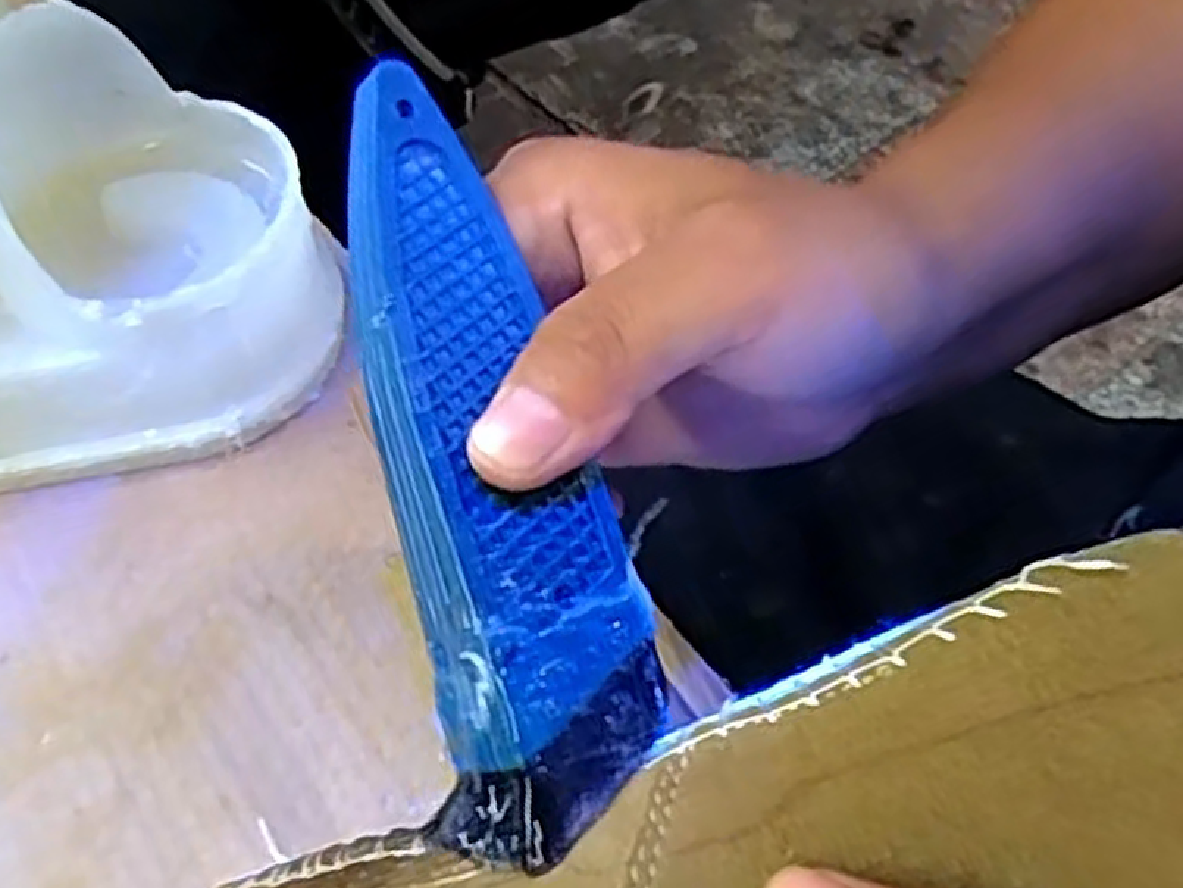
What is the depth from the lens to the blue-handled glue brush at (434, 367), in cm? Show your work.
Edges: (413, 69), (531, 870)
True span across the view ~ 13.6 cm
Span in the image = sqrt((531 - 413)**2 + (870 - 69)**2) = 810 px
Focal length ~ 1100 px
Distance = focal length * true span / span in the image = 1100 * 13.6 / 810 = 18.5 cm
